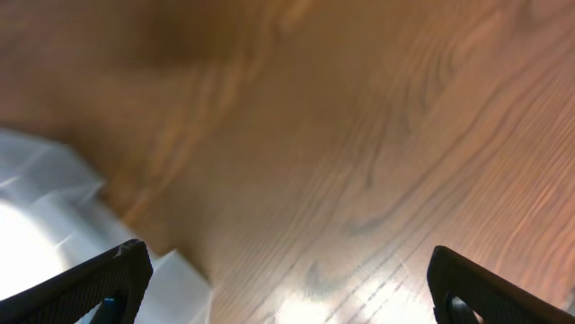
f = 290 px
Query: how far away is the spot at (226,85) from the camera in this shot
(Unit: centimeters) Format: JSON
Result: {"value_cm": 31.6}
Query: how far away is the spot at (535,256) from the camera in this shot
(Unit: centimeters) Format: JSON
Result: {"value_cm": 33.6}
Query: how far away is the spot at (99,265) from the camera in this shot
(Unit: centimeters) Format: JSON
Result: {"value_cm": 7.3}
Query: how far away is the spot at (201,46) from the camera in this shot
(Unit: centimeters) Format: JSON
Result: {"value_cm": 31.5}
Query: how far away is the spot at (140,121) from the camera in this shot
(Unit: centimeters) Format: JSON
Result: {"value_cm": 31.1}
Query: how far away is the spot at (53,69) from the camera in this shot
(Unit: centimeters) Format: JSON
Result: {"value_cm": 30.7}
